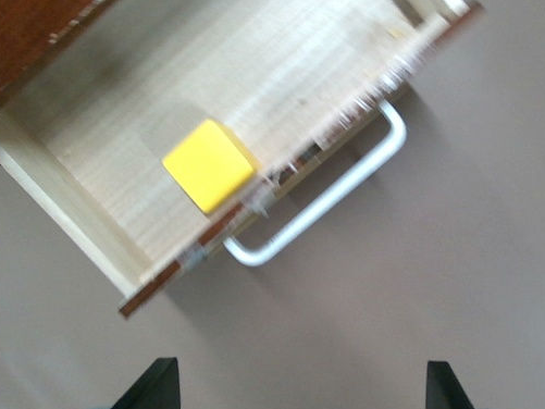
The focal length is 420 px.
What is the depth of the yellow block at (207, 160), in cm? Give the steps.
Physical span ≈ 5.2 cm
Endpoints: (187, 137), (234, 191)
Span in pixels = √((234 − 187)² + (191 − 137)²) = 72 px
Depth = focal length × physical span ÷ span in pixels = 420 × 5.2 ÷ 72 = 30.3 cm
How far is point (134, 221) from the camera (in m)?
0.361
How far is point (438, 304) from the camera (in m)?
0.475
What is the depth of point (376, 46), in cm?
34.5
